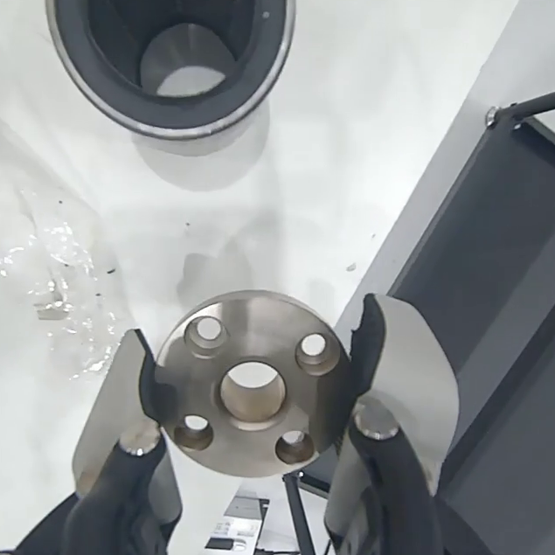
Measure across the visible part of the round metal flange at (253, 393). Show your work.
True size ≈ 5.0 cm
Edges: (253, 291), (253, 476)
Size in pixels = 476 - 291 = 185 px
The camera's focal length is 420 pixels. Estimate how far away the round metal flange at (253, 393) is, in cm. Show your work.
Depth = focal length × true size / size in pixels = 420 × 5.0 / 185 = 11.4 cm
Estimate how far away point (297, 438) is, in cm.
11.5
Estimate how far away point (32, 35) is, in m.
0.137
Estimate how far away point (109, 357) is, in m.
0.182
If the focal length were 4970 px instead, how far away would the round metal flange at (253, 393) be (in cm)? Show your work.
Depth = focal length × true size / size in pixels = 4970 × 5.0 / 185 = 134.3 cm
